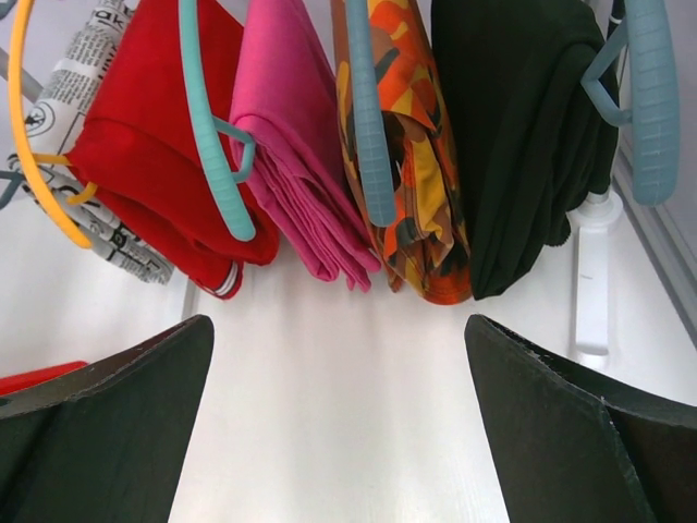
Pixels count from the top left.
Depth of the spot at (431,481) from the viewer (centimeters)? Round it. 42 cm
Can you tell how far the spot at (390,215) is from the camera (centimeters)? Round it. 23 cm
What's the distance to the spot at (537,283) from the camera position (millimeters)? 481 mm
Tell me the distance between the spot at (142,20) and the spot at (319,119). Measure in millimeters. 198 mm
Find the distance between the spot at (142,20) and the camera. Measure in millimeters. 382 mm
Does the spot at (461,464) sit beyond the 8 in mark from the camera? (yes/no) yes
